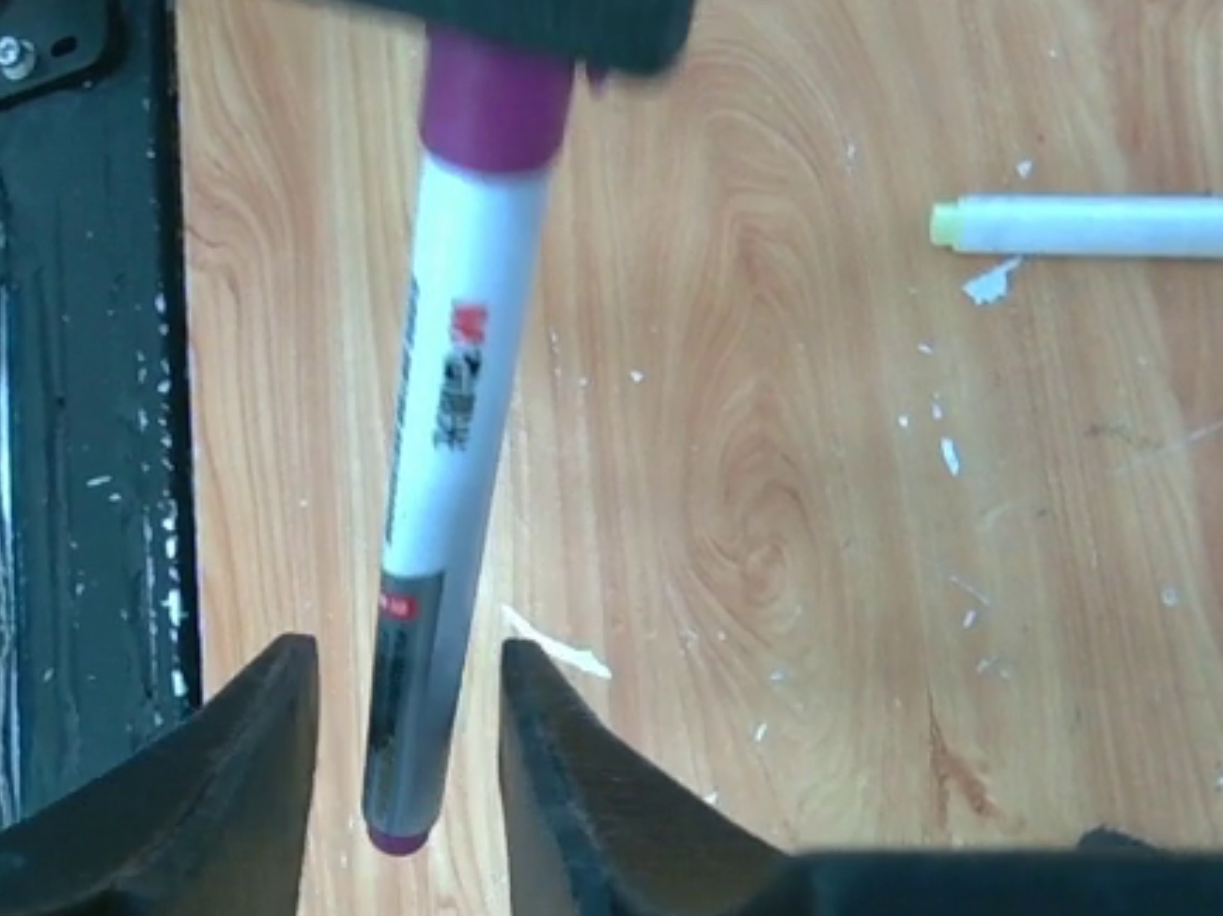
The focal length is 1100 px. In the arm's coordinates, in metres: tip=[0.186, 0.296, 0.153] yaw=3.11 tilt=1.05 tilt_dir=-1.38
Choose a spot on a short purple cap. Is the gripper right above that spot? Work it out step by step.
Short purple cap: pixel (497, 100)
Going straight down, the gripper lands at: (625, 671)
Offset right in the image ≈ 0.037 m (as if seen from straight overhead; perspective puts the point's pixel left of the landing spot)
Offset up in the image ≈ 0.038 m
Image right, in the arm's axes = (cos(yaw), sin(yaw)) = (cos(3.11), sin(3.11)) = (-1.000, 0.032)
Image up, in the arm's axes = (-sin(yaw), cos(yaw)) = (-0.032, -1.000)
Move = offset right × image right + offset up × image up = 0.037 × (-1.000, 0.032) + 0.038 × (-0.032, -1.000) = (-0.038, -0.037) m
New position = tip + move = (0.186, 0.296) + (-0.038, -0.037) = (0.148, 0.259) m
Length of the move = √((-0.038)² + (-0.037)²) = 0.053 m
Lined up (within 0.02 m)? 0.053 ≥ 0.02, so no
